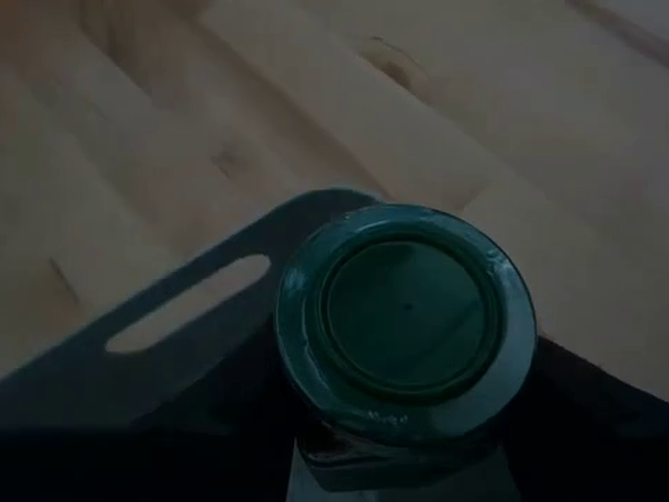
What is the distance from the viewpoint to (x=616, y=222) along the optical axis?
18.5 centimetres

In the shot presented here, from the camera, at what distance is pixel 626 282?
0.178 m

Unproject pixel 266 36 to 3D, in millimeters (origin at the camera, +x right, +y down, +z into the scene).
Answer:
(-37, -118, 251)

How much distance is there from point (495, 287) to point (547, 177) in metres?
0.142

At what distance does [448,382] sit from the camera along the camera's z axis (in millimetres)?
71

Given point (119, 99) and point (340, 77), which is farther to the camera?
point (119, 99)

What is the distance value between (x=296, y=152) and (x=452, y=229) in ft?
0.517

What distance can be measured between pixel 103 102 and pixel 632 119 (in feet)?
0.898

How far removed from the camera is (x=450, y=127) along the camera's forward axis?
213 millimetres

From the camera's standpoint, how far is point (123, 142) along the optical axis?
0.252 metres

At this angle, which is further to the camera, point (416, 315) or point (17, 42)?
point (17, 42)

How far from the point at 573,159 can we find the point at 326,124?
116 mm

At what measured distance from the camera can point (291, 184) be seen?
223 mm

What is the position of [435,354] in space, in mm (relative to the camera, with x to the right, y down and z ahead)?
(16, 17, 73)

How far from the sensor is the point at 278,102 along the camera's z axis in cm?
23.7

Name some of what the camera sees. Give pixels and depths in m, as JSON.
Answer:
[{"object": "grey tray", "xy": [172, 310], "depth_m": 0.201}, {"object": "green jar", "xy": [404, 310], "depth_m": 0.076}]

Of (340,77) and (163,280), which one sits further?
(340,77)

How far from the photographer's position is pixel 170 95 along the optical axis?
0.833 feet
